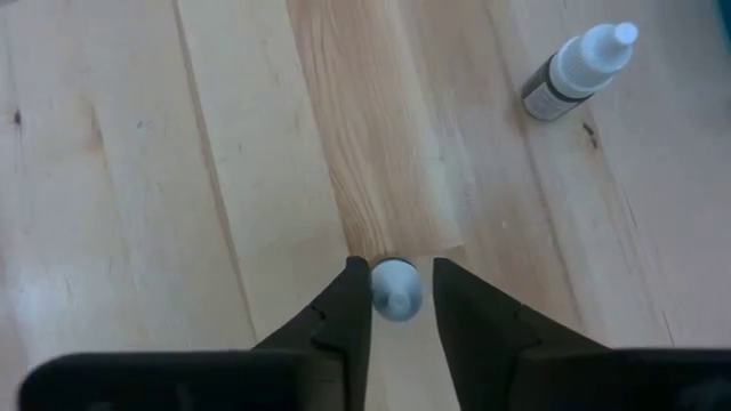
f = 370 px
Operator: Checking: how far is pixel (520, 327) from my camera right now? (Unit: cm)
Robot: 6.5cm
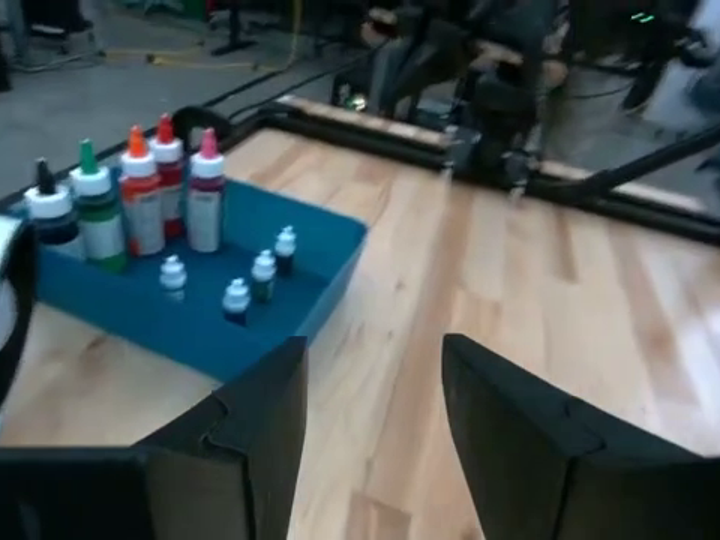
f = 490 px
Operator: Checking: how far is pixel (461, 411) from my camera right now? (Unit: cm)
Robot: 9.3cm
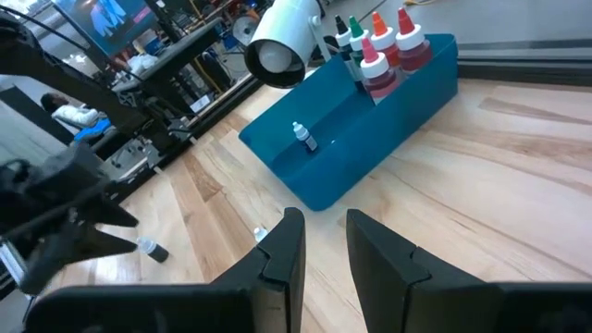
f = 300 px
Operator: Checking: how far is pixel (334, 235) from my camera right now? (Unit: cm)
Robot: 30.5cm
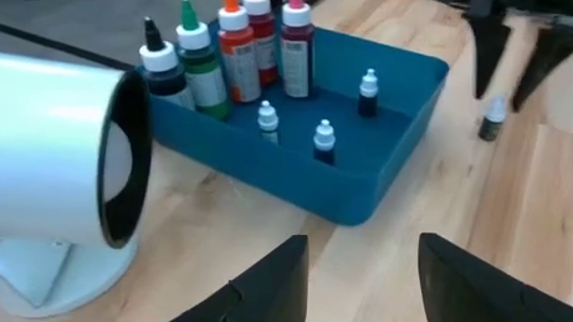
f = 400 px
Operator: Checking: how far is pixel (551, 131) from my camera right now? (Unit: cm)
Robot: 39.8cm
